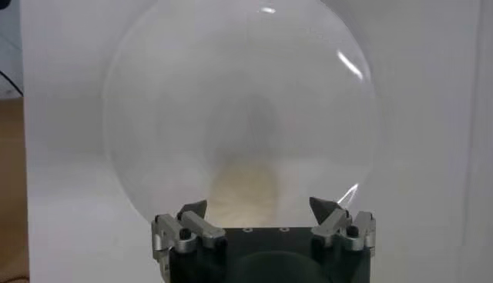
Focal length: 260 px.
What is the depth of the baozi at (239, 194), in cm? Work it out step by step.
Real span ≈ 8.7 cm
Edge pixels: (209, 194), (278, 194)
Apparent span = 278 - 209 = 69 px
Distance from the camera = focal length × real span / apparent span = 260 × 8.7 / 69 = 32.8 cm
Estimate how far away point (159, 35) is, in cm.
27.0
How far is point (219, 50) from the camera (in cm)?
29.7
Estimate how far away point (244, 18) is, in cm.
29.1
